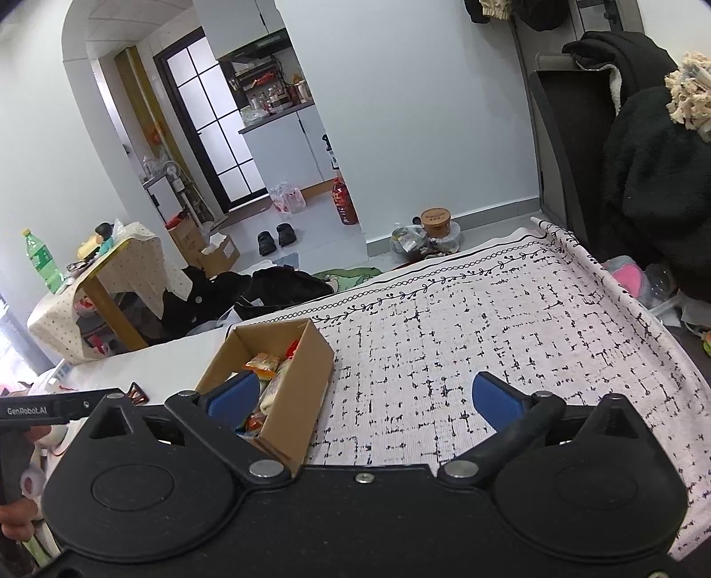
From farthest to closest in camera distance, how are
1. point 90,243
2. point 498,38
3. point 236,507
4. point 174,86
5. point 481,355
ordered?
point 174,86 > point 498,38 > point 90,243 > point 481,355 > point 236,507

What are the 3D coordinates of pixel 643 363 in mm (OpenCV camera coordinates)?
(335, 86, 288)

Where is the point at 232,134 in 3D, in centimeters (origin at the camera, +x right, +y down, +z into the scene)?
(-128.4, -151.6, 274.9)

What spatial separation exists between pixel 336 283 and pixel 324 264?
0.222 metres

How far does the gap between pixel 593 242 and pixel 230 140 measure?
321.3 centimetres

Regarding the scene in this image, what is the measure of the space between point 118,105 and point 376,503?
3.627m

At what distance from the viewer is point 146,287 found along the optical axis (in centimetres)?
121.3

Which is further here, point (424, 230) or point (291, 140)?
point (291, 140)

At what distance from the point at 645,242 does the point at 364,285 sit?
20.00 inches

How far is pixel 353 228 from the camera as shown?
192.4 cm

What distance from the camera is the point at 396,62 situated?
3.640 ft

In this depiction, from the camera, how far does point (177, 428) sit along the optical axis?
0.072 m

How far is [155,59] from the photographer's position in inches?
83.66

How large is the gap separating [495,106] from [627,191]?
3.723 feet

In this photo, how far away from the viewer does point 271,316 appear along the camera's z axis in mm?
668

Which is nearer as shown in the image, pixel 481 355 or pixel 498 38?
pixel 481 355

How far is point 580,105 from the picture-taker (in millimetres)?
380

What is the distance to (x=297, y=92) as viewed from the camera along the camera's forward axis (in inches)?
90.86

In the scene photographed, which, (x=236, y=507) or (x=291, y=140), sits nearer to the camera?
(x=236, y=507)

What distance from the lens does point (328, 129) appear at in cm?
130.3

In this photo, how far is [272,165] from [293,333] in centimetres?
237.9

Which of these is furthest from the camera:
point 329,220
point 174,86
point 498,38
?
point 174,86

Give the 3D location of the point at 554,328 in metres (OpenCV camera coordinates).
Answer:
(0.257, 0.049, 0.398)
